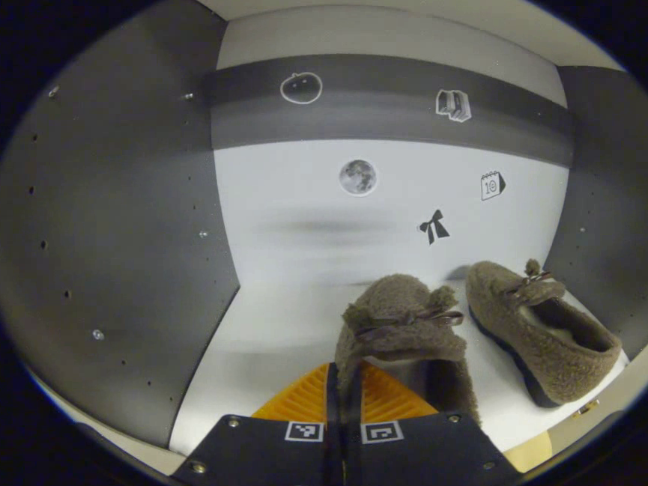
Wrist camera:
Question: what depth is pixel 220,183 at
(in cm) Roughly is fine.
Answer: approximately 24 centimeters

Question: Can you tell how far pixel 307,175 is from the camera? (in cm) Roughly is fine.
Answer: approximately 24 centimeters

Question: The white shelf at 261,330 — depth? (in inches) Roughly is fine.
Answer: approximately 10 inches

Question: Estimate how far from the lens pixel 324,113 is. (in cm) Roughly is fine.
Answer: approximately 20 centimeters

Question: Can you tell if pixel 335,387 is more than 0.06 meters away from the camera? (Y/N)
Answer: Y

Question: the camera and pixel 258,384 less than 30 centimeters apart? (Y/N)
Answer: Y

